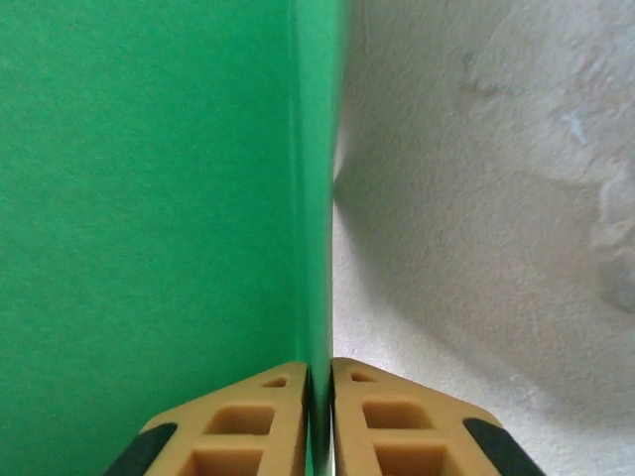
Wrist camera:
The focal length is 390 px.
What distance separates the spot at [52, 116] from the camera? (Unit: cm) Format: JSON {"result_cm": 10.2}
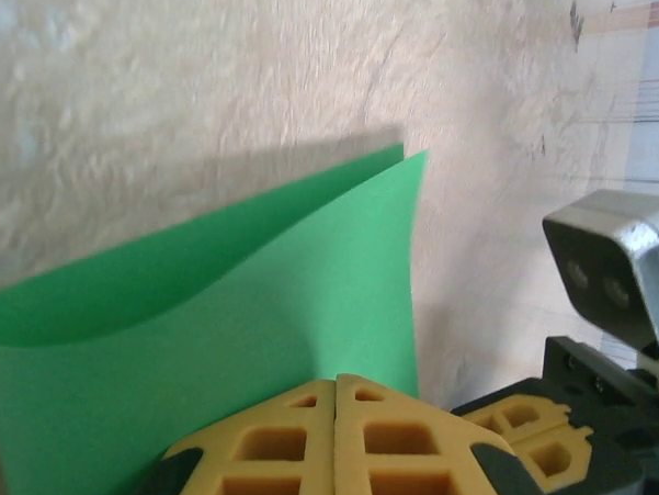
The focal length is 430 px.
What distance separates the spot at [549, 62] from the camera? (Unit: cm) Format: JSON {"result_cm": 19.8}
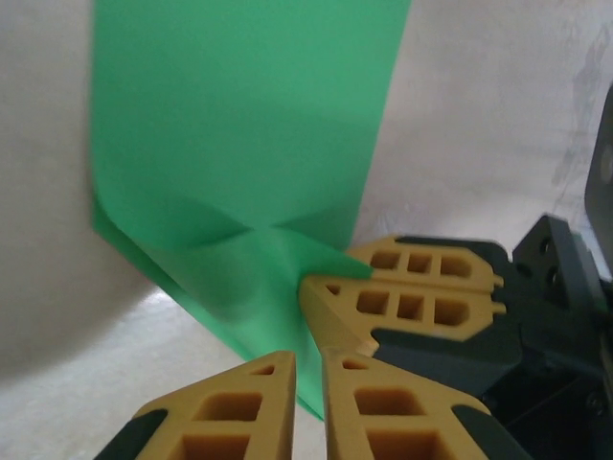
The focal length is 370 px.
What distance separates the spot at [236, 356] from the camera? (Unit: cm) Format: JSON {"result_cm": 13.1}
